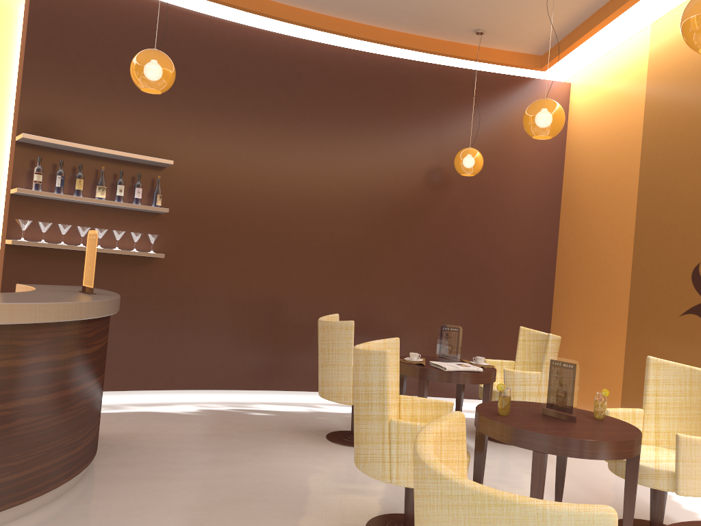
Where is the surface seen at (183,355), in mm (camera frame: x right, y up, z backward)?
(-1634, -903, -5952)

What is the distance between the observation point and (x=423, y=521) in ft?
4.31

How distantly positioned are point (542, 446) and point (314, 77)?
4.67 metres

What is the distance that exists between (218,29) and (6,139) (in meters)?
2.27

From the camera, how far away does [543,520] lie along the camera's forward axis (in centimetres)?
105

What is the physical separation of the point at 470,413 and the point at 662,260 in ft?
8.48

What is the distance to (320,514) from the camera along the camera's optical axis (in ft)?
11.3

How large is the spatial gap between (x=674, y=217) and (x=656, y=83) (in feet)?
4.19

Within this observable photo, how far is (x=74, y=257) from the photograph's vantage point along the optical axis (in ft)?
17.8

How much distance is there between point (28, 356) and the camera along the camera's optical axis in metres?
3.00

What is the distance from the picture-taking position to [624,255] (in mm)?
5578

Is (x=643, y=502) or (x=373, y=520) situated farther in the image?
(x=643, y=502)

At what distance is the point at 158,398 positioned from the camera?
5926 millimetres

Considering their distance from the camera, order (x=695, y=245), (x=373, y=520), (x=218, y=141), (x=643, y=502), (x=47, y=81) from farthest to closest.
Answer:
(x=218, y=141), (x=47, y=81), (x=695, y=245), (x=643, y=502), (x=373, y=520)

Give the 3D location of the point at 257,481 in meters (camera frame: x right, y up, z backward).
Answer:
(-0.59, -1.40, -3.89)

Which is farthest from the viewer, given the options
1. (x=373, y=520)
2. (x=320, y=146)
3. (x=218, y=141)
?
(x=320, y=146)

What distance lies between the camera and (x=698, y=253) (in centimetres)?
459

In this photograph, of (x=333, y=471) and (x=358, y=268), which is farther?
(x=358, y=268)

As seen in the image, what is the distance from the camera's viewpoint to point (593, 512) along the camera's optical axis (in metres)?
1.02

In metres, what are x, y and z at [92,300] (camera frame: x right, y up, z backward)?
(-1.45, -0.21, -3.41)

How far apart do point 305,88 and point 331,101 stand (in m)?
0.31

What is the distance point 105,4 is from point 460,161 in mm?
3633

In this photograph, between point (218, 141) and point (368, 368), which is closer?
point (368, 368)
